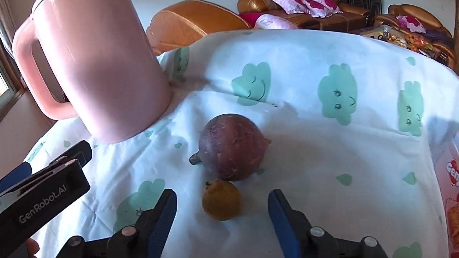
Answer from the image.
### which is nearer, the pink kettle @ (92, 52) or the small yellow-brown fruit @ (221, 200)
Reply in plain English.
Measured from the camera, the closer of the pink kettle @ (92, 52) and the small yellow-brown fruit @ (221, 200) is the small yellow-brown fruit.

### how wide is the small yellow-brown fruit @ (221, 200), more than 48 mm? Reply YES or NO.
NO

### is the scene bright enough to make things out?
yes, it's well lit

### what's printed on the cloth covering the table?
it has green cloud-like shapes, some with little faces, on a pale background.

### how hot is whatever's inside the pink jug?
can't tell from a photo

